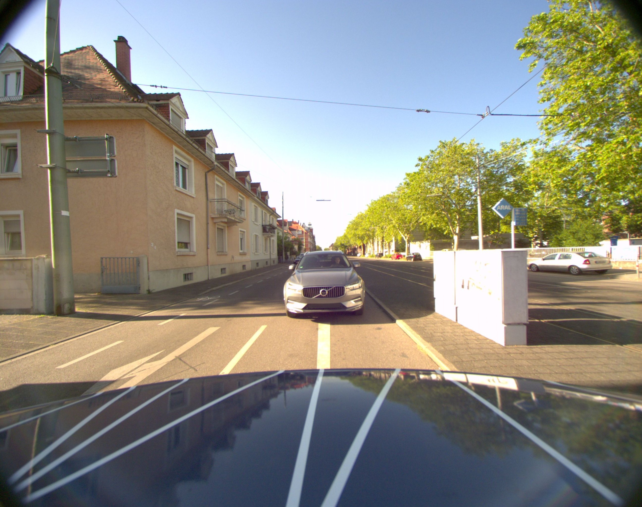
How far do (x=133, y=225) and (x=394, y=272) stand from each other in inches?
597

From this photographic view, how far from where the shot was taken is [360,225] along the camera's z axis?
75161mm

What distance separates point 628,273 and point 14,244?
31409mm

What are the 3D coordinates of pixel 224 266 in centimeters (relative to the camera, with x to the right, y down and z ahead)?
(-704, 79, 1614)

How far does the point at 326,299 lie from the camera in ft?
16.0

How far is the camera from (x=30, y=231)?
30.3 feet

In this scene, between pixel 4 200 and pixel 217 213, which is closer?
pixel 4 200

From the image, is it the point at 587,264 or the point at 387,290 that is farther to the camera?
the point at 587,264

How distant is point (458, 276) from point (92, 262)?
42.6 ft

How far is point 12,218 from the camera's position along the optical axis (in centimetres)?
929

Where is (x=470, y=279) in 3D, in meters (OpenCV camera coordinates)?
(2.54, 0.40, 3.86)

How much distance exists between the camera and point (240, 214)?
55.8 ft

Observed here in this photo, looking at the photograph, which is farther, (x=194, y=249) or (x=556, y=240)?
(x=556, y=240)

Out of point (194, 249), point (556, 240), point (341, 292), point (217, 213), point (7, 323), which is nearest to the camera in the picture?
point (341, 292)

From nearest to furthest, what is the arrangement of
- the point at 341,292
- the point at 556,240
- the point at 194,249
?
1. the point at 341,292
2. the point at 194,249
3. the point at 556,240

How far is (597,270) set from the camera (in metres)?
13.2

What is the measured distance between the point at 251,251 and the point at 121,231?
1323cm

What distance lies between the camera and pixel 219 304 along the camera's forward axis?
8145 millimetres

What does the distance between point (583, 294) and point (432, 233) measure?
66165mm

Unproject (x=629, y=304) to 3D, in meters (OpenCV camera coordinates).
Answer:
(8.09, 1.28, 5.93)

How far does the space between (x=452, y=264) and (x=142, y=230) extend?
11085 millimetres

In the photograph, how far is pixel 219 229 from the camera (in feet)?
53.1

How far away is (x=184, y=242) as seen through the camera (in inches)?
477
